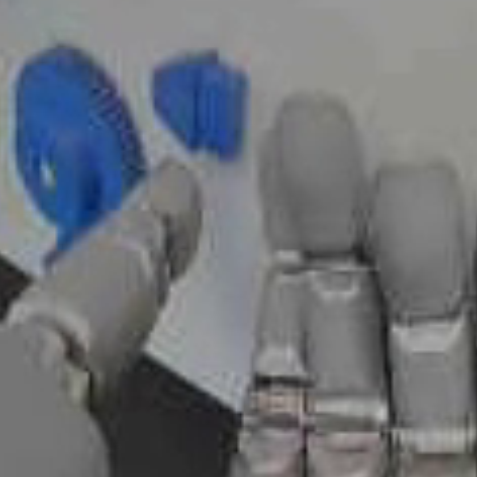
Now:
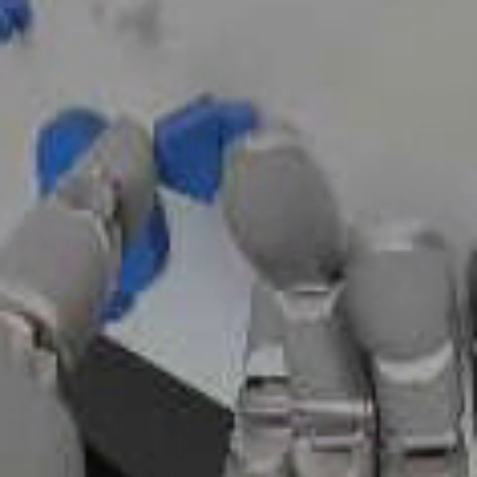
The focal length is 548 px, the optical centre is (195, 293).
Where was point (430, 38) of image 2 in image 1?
out of view
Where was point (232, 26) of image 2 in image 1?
out of view
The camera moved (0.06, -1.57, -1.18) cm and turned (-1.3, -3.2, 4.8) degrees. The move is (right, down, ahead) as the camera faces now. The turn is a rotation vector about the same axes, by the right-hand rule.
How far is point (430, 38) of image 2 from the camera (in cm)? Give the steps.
Match in image 1: out of view, so can't triangulate
Depth by eye ≈ 10.0 cm
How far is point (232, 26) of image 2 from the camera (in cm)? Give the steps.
Match in image 1: out of view, so can't triangulate
Depth by eye ≈ 12.9 cm
